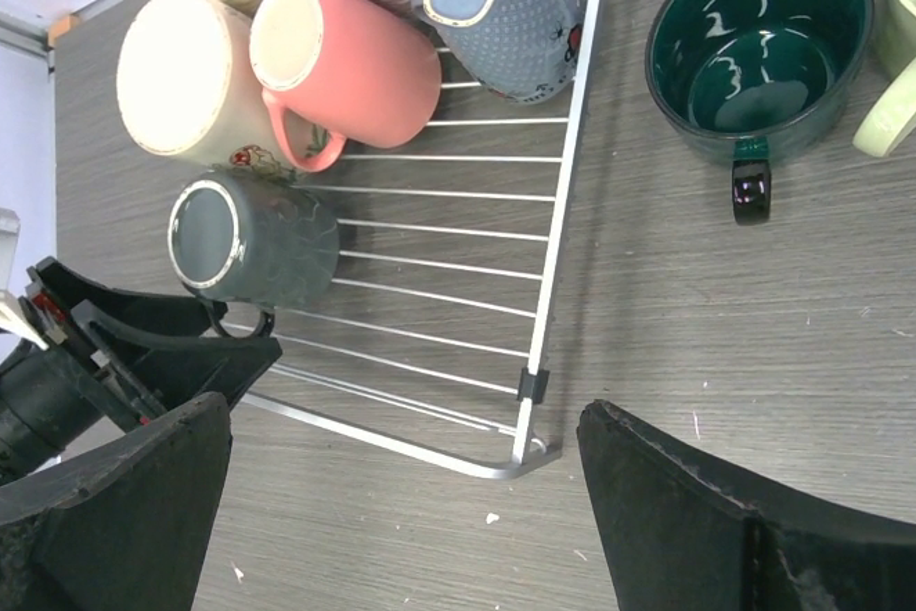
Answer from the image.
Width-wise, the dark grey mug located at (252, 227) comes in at 8.6 cm.
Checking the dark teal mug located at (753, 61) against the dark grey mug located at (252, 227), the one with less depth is the dark teal mug.
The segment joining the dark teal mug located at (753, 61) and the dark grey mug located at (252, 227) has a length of 31.4 cm.
